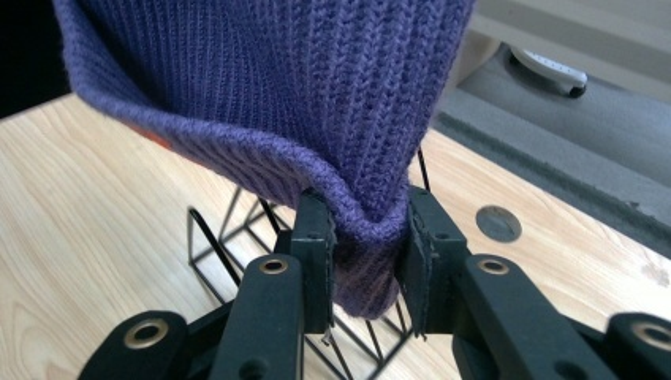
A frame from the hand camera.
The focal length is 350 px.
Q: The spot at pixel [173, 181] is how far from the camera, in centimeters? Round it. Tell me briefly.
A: The depth is 40 cm.
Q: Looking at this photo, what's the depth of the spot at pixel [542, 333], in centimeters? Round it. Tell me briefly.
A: Close to 5 cm.
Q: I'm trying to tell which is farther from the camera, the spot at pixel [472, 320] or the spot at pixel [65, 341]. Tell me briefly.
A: The spot at pixel [65, 341] sits farther back.
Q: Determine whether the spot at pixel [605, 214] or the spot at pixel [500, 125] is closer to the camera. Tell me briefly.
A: The spot at pixel [605, 214] is nearer.
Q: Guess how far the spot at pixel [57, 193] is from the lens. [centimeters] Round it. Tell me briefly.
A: Somewhere near 38 cm.
